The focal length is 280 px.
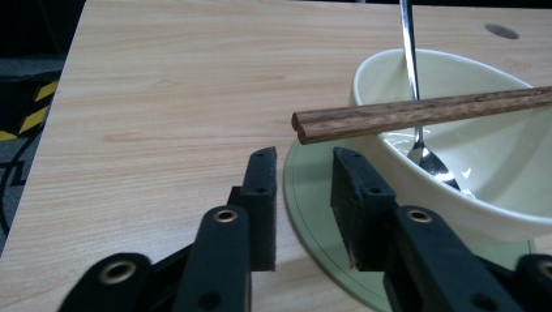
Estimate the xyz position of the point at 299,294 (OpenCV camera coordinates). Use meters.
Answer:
(0.012, 0.068, 0.139)

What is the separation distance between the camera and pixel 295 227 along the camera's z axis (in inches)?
6.33

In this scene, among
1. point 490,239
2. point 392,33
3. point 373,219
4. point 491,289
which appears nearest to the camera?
point 491,289

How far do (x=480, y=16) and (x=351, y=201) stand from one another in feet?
1.76

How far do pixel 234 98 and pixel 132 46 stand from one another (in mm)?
116

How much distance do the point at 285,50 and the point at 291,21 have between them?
70mm

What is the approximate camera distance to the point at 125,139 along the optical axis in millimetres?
189

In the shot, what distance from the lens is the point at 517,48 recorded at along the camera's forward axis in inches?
15.08

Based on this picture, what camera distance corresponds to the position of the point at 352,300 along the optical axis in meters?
0.14

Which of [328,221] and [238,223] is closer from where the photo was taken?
[238,223]

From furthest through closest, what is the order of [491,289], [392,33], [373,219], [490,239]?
[392,33] → [490,239] → [373,219] → [491,289]

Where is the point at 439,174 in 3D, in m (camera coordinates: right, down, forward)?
(0.092, 0.010, 0.158)

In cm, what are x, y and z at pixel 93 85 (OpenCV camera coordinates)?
(-14.1, -5.5, 21.8)

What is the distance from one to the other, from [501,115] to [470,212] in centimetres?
10.5

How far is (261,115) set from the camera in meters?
0.22

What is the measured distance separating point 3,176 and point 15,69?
492 mm

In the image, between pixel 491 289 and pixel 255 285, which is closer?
pixel 491 289

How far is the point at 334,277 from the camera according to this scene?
14.4 centimetres

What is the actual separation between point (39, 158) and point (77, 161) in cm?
2.2

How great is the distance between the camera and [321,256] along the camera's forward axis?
149 millimetres

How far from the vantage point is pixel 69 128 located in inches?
7.38

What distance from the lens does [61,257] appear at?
135 millimetres

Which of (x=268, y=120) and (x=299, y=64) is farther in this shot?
(x=299, y=64)
